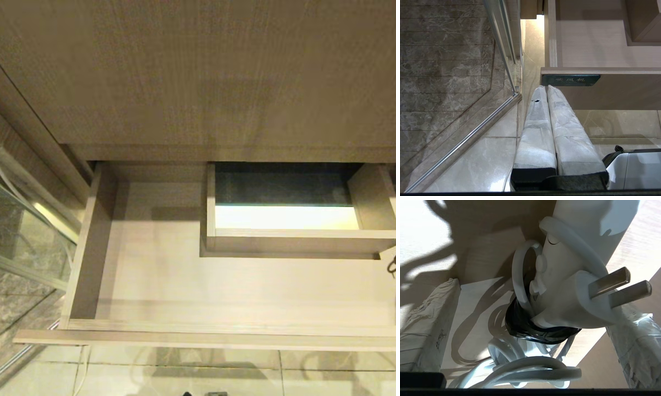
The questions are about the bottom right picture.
### how far away is point (465, 329) from the camera in this shot
No need to be exact. Tell me briefly.
17 cm from the camera.

### What's the range from the camera to point (424, 295)? No need to be exact. Tell me briefly.
I'd say 13 cm.

### please estimate depth for point (480, 263)
No need to be exact. Tell me briefly.
Roughly 14 cm.

### Guess how far point (463, 268) is from the lens. No need to be exact. Tell me briefly.
It's about 13 cm away.

### Please determine how far apart point (502, 277) and point (463, 268) are. No need to be exact. Tell me briefly.
3 cm

### Judging from the image, how far is point (480, 263) from point (465, 329)? No need to be exact. Tell me briefly.
They're about 7 cm apart.

### farther from camera: point (484, 299) or point (492, 333)? Tell me briefly.
That would be point (492, 333).

